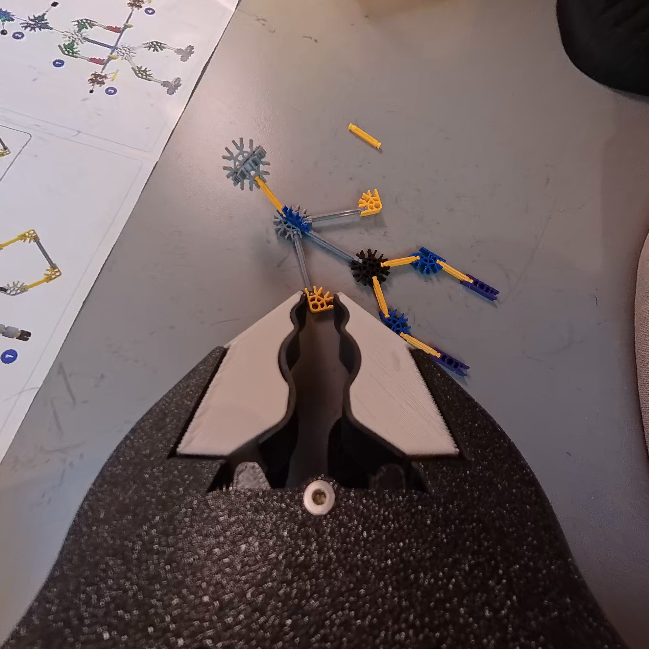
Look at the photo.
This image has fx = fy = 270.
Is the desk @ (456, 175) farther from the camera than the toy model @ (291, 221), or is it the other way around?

The more distant is the desk.

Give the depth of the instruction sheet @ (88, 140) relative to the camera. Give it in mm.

Looks like 163 millimeters.

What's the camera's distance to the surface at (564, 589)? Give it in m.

Around 0.044 meters.

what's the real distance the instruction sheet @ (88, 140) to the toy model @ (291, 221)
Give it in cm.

They're about 13.2 centimeters apart.

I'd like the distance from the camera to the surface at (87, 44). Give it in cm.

Around 18.0 centimeters.

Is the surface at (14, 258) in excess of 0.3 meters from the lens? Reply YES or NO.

NO

